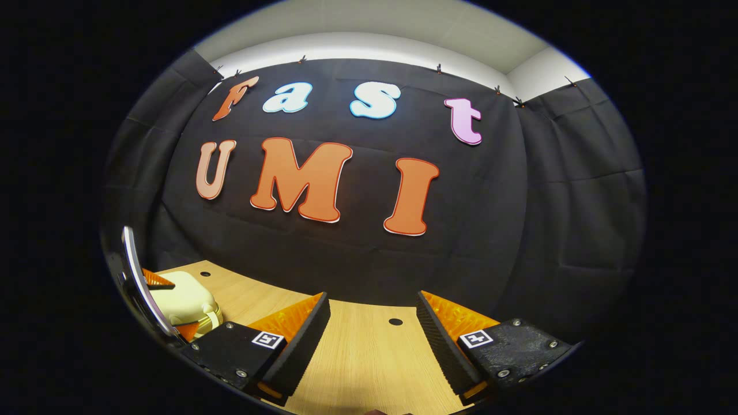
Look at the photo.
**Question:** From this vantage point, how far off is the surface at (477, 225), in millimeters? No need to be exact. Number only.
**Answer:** 666

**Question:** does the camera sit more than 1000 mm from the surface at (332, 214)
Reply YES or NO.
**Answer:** NO

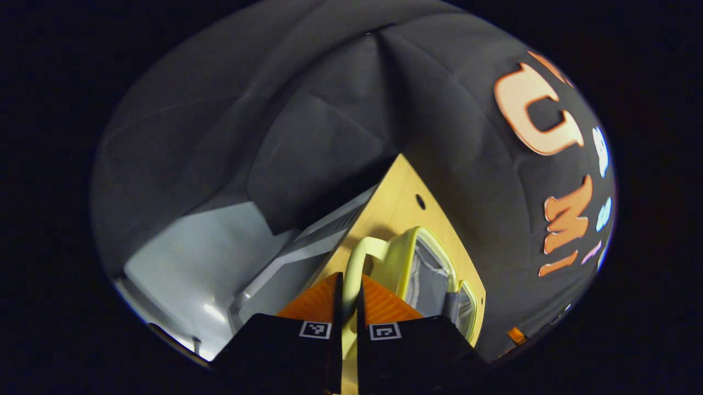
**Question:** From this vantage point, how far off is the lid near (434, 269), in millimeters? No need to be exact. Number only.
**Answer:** 278

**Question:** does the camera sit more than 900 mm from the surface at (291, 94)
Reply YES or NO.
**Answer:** NO

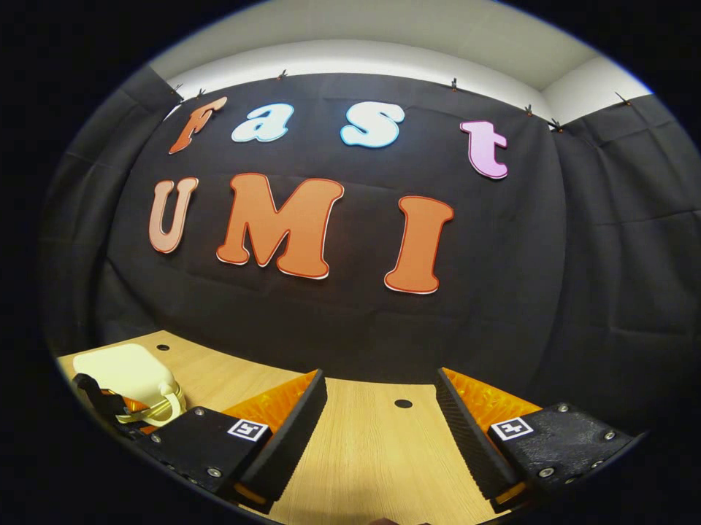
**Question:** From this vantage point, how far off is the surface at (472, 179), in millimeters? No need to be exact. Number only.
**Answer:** 633

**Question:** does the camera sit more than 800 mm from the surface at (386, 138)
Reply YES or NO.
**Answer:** NO

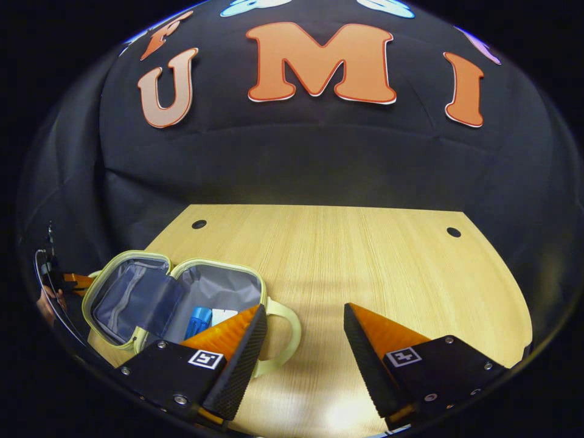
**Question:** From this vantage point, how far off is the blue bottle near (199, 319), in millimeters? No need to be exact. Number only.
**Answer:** 285

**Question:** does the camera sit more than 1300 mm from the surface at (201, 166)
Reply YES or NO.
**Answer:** NO

